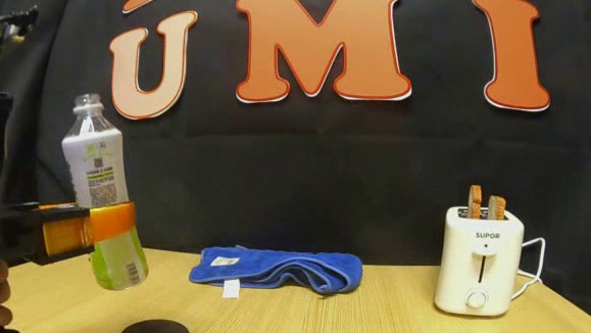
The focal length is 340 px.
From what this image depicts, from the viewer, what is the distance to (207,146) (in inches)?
28.43

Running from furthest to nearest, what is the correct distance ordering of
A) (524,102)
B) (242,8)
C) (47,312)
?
(242,8), (524,102), (47,312)

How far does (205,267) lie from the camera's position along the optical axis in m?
0.630

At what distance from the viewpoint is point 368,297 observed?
1.697ft

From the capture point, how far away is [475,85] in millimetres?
556

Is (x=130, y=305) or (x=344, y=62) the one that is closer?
(x=130, y=305)

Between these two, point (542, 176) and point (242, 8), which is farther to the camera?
point (242, 8)

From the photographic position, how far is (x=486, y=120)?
55.8cm

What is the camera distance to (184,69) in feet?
2.360

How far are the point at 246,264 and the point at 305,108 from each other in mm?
385

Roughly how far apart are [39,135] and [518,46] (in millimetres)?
1407

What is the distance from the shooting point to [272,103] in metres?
0.681

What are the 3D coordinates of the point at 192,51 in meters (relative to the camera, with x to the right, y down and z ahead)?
(-0.239, -0.320, 0.711)

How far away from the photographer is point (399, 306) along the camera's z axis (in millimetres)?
469

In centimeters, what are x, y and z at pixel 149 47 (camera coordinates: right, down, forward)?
(-37.5, -37.1, 74.9)

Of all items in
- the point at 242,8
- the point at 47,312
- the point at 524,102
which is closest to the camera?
the point at 47,312

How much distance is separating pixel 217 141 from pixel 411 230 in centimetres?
47.4

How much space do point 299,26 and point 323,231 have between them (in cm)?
50.7

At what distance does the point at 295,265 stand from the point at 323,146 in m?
0.273

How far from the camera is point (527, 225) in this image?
0.546m

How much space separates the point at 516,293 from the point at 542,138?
343mm

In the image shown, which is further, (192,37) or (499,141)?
(192,37)

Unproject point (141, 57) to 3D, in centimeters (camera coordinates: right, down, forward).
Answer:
(-40.1, -34.4, 75.7)
